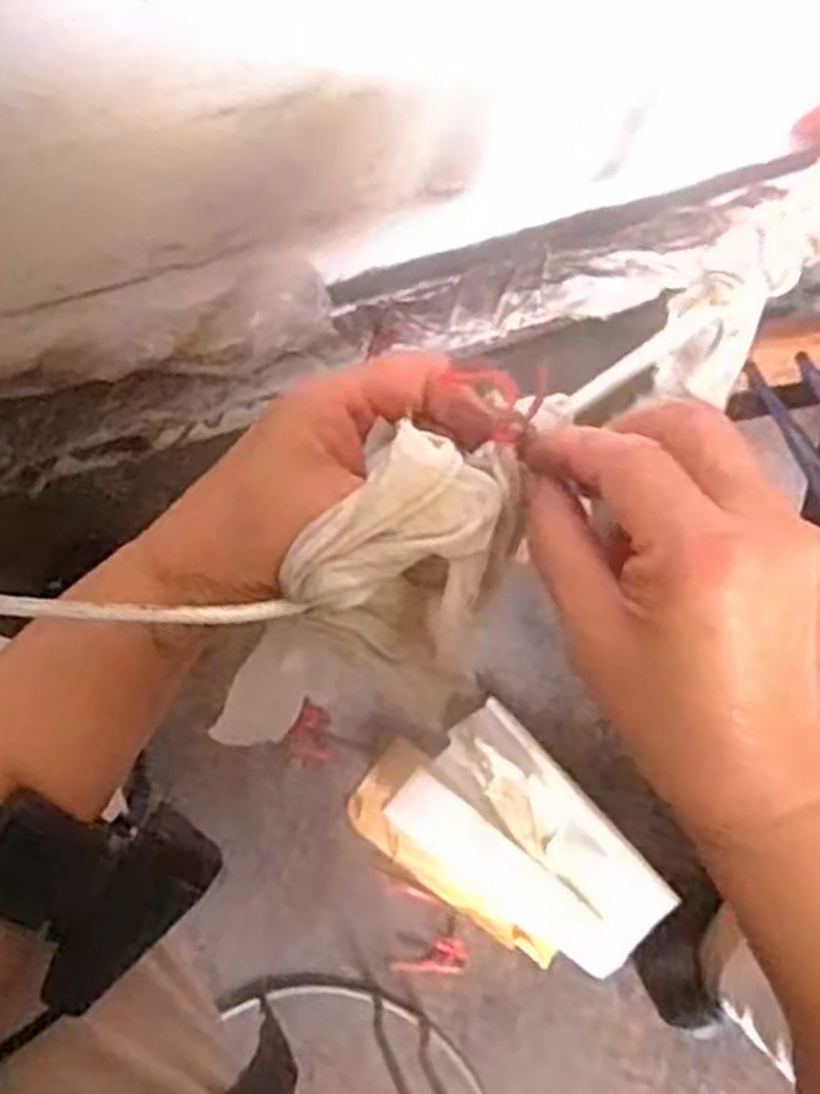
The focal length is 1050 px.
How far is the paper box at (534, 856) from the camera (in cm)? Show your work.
Opposite edges: (396, 740), (631, 956)
Real span ≈ 23.6 cm
Apparent span = sqrt((631 - 396)^2 + (956 - 740)^2) = 319 px
Depth = focal length * real span / apparent span = 1050 * 23.6 / 319 = 77.7 cm
